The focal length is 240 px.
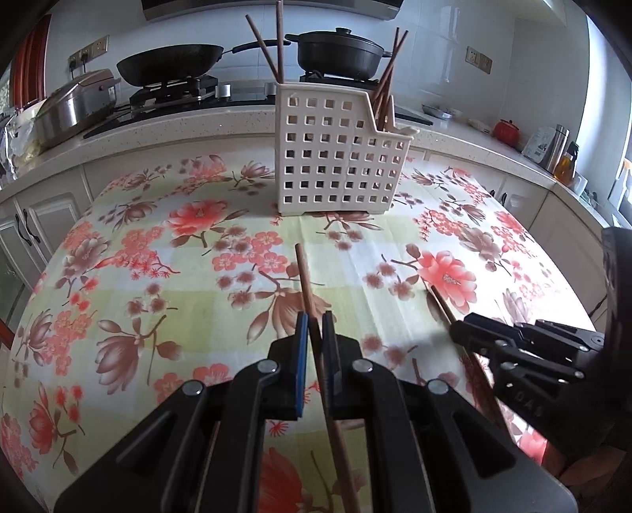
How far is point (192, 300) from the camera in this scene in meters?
0.183

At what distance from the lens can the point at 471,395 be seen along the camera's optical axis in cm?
13.8

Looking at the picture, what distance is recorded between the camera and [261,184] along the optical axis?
33.5 centimetres

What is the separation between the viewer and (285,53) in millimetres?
657

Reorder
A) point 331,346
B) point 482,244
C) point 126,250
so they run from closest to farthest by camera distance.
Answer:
point 331,346 → point 126,250 → point 482,244

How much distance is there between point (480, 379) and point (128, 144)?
22.69 inches

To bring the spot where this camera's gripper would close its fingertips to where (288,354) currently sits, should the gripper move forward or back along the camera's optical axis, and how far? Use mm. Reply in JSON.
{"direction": "back", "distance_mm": 45}

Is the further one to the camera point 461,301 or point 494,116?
point 494,116

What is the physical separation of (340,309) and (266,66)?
3.052 ft

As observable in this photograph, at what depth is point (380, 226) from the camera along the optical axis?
284mm

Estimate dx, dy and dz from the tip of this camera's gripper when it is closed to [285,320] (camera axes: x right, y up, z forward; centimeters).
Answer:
(-2.2, -1.1, 5.1)

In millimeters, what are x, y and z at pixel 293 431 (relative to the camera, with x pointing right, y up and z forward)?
(-13, -104, 122)

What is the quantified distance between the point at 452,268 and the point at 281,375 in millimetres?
236

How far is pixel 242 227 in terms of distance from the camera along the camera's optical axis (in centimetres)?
25.8

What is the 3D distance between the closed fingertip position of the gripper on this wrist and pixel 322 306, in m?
0.062

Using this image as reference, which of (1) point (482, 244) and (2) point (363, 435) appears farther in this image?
(1) point (482, 244)

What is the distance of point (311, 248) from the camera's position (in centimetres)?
24.2

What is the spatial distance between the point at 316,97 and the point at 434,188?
304 mm

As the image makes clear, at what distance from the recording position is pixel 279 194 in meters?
0.256

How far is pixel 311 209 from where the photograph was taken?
10.95 inches

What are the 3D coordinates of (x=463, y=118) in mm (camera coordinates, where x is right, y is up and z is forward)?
(726, 693, 877)

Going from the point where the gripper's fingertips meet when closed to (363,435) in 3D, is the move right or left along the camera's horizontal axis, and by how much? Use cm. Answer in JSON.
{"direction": "right", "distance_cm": 3.1}

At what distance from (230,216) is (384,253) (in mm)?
179

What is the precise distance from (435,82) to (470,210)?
0.850 metres

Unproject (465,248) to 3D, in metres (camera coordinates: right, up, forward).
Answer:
(0.195, 0.015, 0.273)

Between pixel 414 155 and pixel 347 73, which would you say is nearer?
pixel 414 155

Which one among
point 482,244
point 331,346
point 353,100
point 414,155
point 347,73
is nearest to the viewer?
point 331,346
